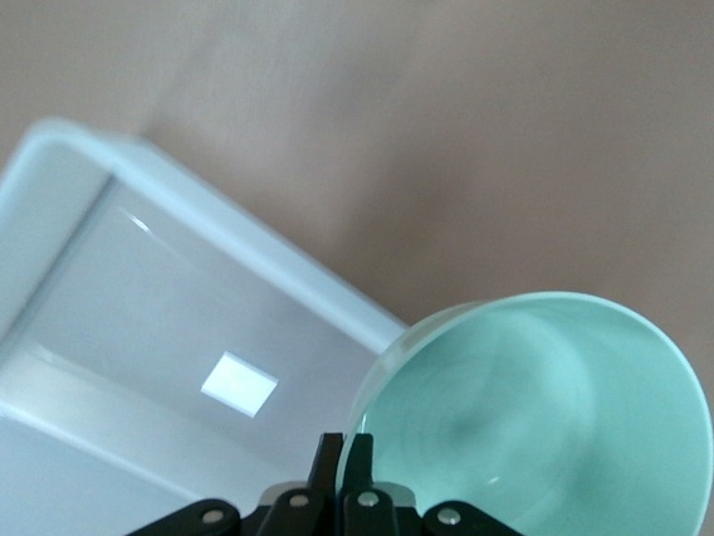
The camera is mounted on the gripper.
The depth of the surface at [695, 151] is 349 millimeters.
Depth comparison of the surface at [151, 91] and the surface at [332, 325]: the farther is the surface at [332, 325].
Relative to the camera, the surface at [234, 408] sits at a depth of 373 millimeters.
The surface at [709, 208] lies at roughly 364 millimeters from the camera.
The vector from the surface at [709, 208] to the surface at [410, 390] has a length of 321 millimeters.
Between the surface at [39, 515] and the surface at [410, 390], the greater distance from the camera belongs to the surface at [39, 515].
